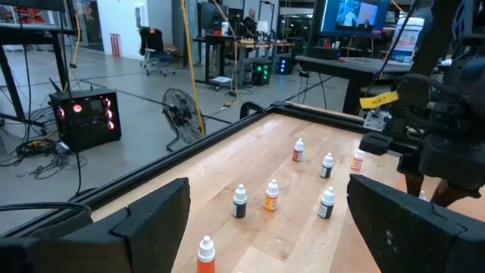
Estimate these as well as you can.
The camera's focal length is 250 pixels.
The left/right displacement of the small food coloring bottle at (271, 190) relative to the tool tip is 29 mm to the right.
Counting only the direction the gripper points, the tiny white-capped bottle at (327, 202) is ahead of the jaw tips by 206 mm.
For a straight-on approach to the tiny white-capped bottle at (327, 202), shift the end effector 109 mm to the right and 151 mm down.
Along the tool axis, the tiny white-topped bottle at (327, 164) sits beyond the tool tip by 319 mm.
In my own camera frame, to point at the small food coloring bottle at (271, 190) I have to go down.
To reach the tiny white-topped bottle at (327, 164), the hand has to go right.
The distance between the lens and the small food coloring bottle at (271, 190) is 360 mm.
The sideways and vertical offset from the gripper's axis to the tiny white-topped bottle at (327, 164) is 144 mm to the right and 145 mm down.
